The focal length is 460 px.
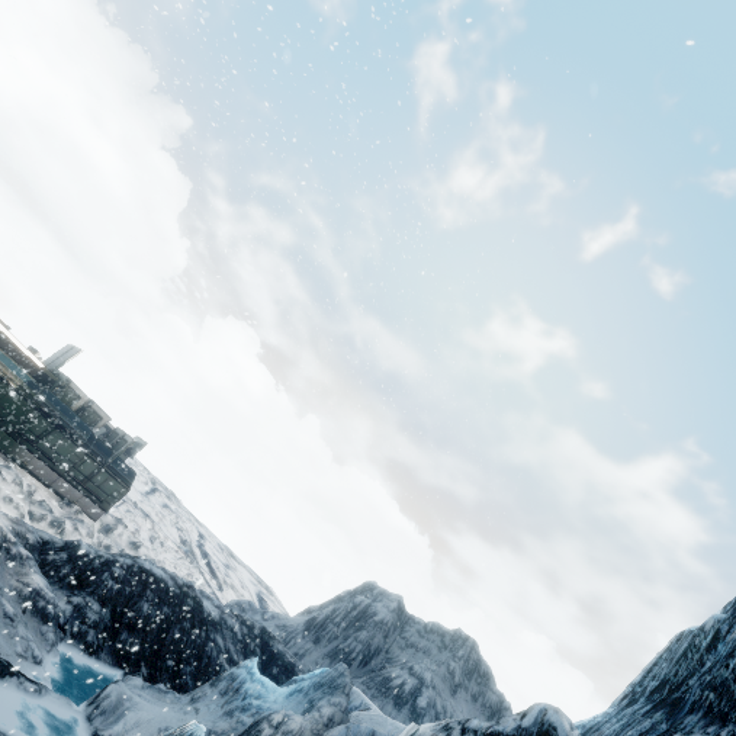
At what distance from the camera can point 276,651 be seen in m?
25.5

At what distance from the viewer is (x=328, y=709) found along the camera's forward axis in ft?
41.5

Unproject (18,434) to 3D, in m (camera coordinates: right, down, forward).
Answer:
(-18.62, 3.74, 25.53)

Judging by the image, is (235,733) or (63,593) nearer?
(235,733)

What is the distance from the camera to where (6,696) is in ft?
32.5

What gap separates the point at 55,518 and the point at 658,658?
2886 cm

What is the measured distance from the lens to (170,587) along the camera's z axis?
19.8 meters

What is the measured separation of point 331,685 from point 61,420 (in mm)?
21306

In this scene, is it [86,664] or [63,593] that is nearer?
[86,664]

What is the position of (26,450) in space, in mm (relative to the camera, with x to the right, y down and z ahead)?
(-18439, 4661, 25860)

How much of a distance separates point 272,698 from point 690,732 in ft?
45.0

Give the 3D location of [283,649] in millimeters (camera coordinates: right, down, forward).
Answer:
(-4907, 16782, 26737)

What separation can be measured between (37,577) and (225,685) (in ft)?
21.7

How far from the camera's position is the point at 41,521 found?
2277cm

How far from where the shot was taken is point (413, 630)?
35.7m

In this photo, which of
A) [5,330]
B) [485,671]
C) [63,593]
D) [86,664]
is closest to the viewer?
[86,664]

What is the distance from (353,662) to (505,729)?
22.4 metres

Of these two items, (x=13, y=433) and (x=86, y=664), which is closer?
(x=86, y=664)

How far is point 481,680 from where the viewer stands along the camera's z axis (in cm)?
3375

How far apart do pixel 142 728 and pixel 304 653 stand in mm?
23161

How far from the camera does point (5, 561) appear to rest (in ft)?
44.1

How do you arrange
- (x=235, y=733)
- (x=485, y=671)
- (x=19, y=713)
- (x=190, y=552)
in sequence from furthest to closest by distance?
(x=190, y=552) > (x=485, y=671) > (x=235, y=733) > (x=19, y=713)

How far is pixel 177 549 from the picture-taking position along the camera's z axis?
42.3 meters
